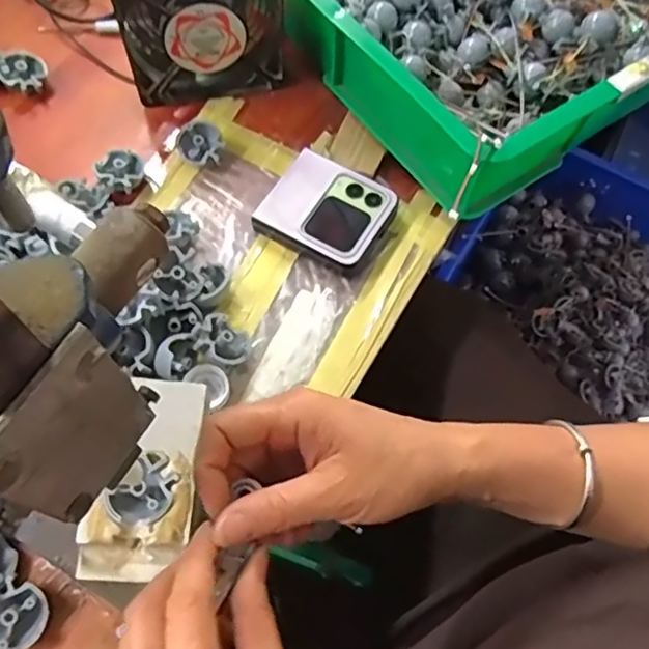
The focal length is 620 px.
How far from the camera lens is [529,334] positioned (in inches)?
33.66

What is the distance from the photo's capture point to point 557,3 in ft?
1.712

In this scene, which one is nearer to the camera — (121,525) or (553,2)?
(121,525)

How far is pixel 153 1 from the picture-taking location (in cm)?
45.7

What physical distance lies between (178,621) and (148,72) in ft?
1.437

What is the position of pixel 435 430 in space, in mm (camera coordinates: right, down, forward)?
(54, 52, 302)

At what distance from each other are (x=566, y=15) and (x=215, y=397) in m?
0.418

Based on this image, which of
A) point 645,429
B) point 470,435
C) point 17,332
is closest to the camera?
point 17,332

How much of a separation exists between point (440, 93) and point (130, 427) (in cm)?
39.2

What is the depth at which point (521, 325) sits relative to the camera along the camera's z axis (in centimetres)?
85.4

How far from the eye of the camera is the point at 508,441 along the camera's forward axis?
307 millimetres

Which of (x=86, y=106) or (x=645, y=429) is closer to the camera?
(x=645, y=429)

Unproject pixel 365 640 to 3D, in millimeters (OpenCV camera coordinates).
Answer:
(31, 242, 474)

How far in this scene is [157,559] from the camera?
13.07 inches

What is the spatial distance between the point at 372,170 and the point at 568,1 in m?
0.226

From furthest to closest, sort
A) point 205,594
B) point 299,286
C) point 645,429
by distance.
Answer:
1. point 299,286
2. point 645,429
3. point 205,594

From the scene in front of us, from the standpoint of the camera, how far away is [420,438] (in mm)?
294

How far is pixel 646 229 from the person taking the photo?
3.389ft

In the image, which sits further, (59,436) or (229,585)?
(229,585)

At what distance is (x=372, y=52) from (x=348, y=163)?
0.275 ft

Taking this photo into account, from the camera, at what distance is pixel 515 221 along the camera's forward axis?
3.318ft

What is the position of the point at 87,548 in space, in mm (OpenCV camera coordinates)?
(-126, 120, 330)
